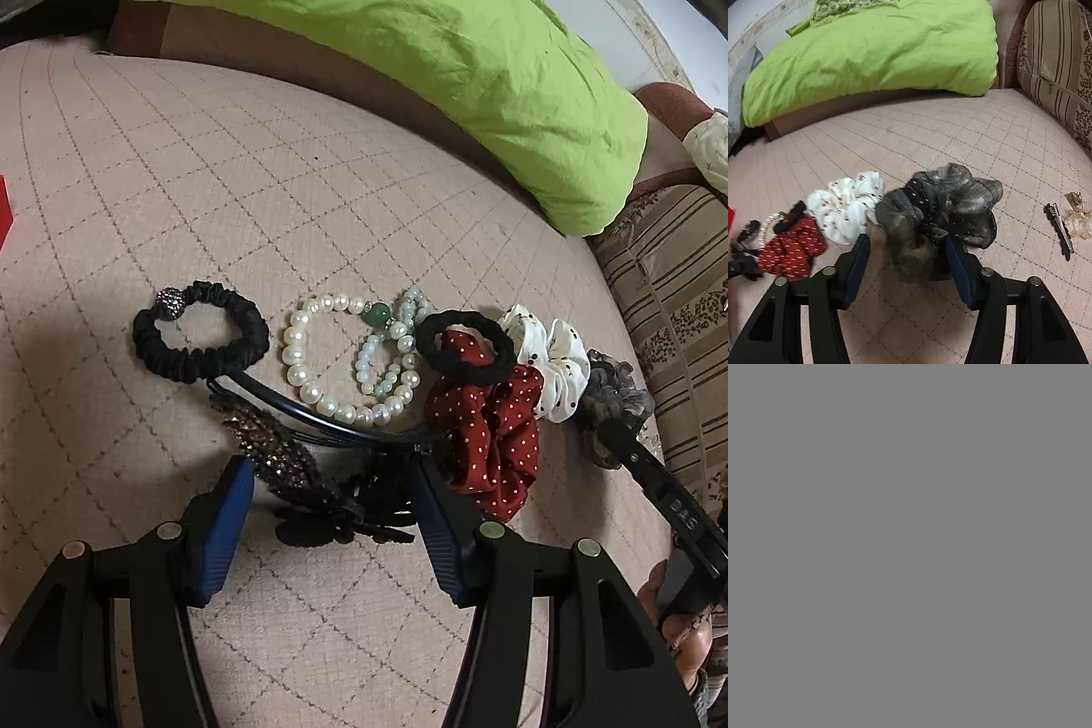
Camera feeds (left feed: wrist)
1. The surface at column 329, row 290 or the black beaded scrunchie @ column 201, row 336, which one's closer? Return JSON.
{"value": "black beaded scrunchie @ column 201, row 336"}
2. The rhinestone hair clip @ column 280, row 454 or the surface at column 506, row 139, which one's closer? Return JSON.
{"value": "rhinestone hair clip @ column 280, row 454"}
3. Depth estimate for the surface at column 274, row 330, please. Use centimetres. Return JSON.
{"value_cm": 15.0}
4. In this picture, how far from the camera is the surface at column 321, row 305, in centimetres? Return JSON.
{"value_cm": 16.5}
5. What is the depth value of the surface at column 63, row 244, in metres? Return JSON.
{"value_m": 0.109}
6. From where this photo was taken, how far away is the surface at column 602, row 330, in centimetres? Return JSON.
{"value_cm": 37.5}
